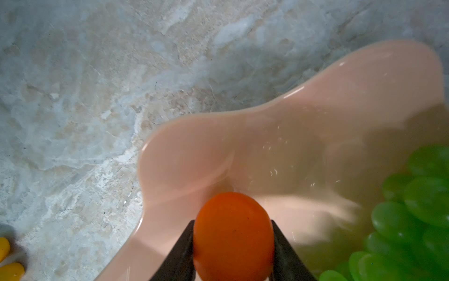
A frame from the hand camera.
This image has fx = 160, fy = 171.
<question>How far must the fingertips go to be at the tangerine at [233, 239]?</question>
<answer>about 1.0 inches</answer>
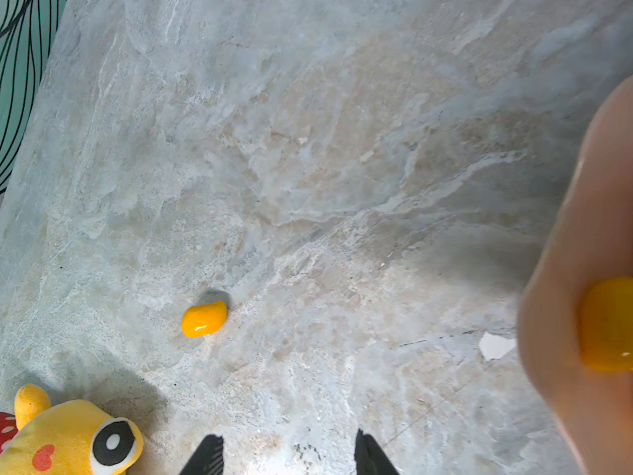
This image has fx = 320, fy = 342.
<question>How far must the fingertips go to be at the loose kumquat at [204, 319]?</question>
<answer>about 6.4 inches</answer>
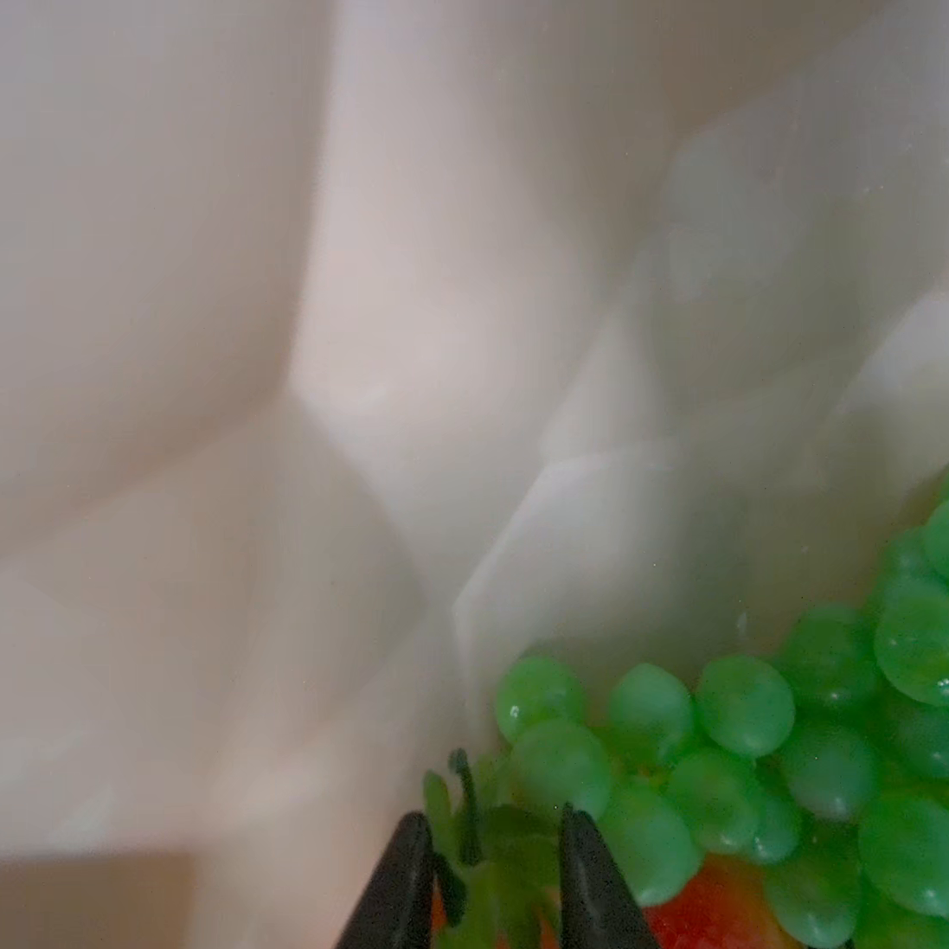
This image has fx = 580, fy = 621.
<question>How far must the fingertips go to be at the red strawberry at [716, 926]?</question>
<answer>about 2.3 inches</answer>
